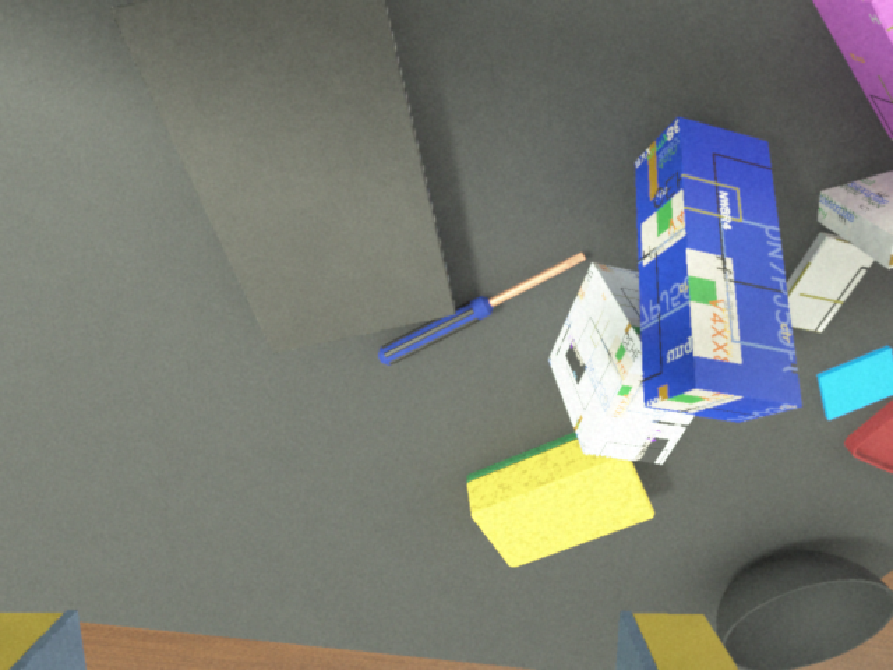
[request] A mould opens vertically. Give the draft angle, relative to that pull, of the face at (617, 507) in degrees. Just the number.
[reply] 90
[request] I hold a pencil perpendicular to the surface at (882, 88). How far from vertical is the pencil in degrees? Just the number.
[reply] 90
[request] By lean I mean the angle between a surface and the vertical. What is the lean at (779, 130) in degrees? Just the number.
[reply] 90
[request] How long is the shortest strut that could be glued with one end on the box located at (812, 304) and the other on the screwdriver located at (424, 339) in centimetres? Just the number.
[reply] 13.0
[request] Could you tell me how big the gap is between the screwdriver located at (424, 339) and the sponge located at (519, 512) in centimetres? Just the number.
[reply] 12.0
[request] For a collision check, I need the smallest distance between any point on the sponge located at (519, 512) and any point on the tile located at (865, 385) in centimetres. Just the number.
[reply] 13.6
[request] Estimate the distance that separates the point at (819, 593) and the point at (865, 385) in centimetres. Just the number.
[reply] 25.6
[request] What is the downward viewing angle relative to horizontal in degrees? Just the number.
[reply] 55
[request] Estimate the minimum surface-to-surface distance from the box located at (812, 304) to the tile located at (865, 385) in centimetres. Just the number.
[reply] 4.4
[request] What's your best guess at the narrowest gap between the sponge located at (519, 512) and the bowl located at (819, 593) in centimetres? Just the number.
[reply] 14.3
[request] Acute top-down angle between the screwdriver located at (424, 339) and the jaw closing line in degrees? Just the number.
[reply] 29
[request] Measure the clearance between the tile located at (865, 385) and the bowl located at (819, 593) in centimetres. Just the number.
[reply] 13.4
